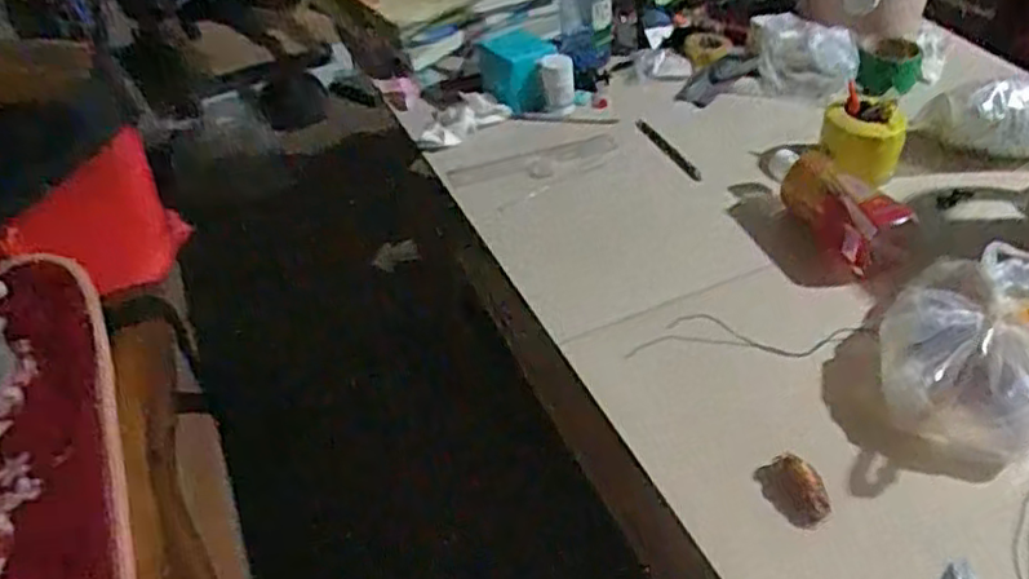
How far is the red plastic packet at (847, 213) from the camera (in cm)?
81.6
